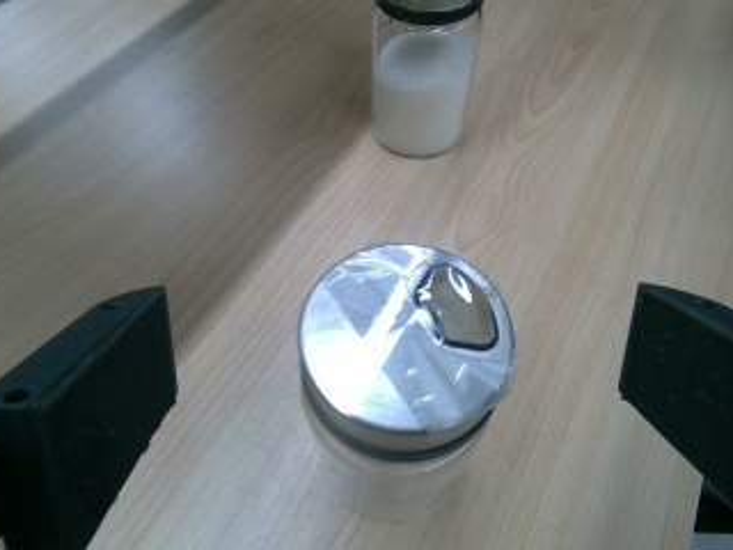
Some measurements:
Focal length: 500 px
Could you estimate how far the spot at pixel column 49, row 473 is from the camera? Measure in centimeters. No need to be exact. The depth is 6 centimeters.
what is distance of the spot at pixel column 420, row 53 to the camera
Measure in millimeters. Maybe 312 millimeters.
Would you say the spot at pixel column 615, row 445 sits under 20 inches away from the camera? yep
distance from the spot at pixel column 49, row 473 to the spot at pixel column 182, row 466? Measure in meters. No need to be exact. It comes to 0.21 meters.
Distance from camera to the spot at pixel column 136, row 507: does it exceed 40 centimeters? nope
